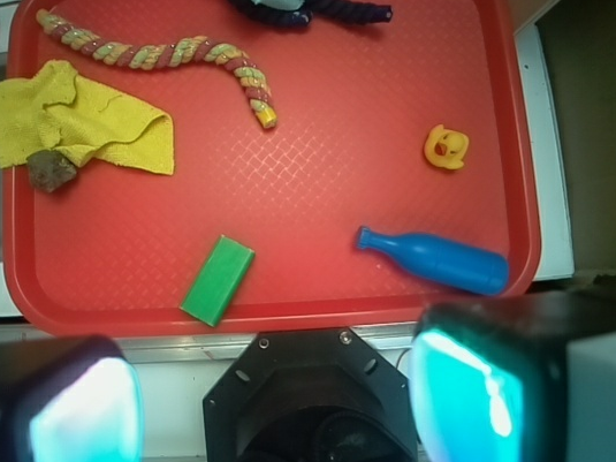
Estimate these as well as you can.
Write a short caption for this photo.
A robot gripper hovers over a tray holding a few small toys, a cloth and a twisted rope.
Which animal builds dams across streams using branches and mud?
The beaver
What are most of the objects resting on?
A red plastic tray
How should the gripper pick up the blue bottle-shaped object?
Close the fingers across its body from either side, since it is lying down and could roll.
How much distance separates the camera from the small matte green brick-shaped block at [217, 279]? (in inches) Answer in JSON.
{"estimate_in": 11}
